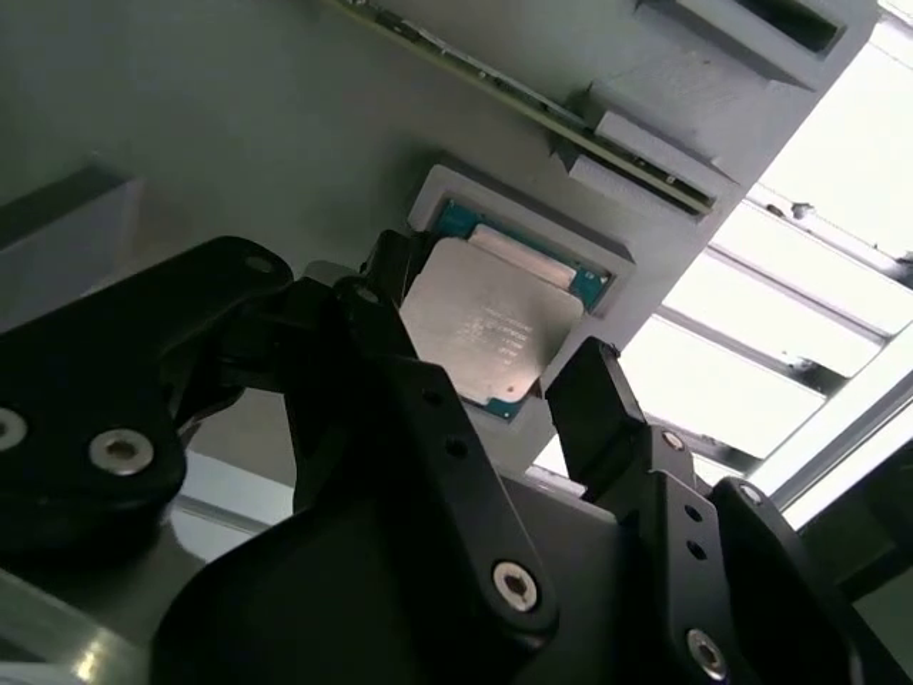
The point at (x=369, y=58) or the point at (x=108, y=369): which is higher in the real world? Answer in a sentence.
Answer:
The point at (x=108, y=369) is higher.
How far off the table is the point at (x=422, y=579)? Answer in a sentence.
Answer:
Its height is 10.6 cm.
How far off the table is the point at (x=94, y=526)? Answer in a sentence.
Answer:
It's 11.0 cm up.
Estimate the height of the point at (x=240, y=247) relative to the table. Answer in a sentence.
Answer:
It's 4.9 cm up.
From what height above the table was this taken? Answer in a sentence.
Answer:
It's 14.3 cm up.
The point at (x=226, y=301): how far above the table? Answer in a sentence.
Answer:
Its height is 6.7 cm.
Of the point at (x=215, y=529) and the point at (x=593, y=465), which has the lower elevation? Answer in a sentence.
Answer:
The point at (x=215, y=529) is lower.
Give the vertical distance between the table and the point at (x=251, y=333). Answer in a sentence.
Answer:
It's 6.6 cm up.
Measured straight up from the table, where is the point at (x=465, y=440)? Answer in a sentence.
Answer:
It's 8.5 cm up.
